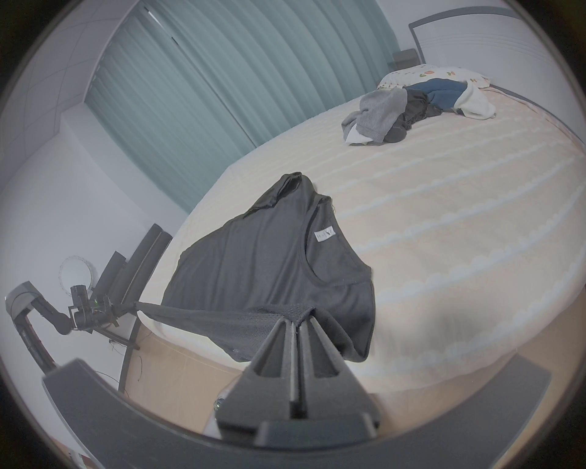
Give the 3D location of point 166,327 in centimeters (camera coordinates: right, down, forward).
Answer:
(-35.9, 26.3, 33.4)

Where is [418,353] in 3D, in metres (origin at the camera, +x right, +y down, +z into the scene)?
(0.123, 0.116, 0.106)

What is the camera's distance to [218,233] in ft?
1.580

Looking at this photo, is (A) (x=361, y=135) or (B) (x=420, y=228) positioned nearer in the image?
(B) (x=420, y=228)

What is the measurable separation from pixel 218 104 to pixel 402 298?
6.219 feet

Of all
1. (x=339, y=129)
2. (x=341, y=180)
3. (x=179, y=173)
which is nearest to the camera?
(x=341, y=180)

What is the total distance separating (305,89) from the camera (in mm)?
1077

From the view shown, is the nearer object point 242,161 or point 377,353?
point 377,353

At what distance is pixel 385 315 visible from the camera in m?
0.146

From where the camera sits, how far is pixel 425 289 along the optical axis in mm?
136

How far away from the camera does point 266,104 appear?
1.191m

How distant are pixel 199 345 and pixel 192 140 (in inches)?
79.86

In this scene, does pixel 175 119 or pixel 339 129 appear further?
pixel 175 119

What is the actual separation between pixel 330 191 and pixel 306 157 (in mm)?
272

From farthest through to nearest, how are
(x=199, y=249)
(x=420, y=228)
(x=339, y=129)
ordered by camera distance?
1. (x=339, y=129)
2. (x=199, y=249)
3. (x=420, y=228)

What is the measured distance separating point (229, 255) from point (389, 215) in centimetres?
34.9

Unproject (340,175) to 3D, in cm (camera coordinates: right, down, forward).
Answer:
(11.2, -13.9, 35.0)

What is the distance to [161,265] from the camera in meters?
0.692

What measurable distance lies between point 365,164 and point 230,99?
1578 millimetres

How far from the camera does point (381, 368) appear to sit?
11.7 centimetres

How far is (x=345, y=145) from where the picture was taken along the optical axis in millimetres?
436

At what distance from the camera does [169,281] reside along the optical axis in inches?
19.86

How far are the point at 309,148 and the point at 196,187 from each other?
6.592ft
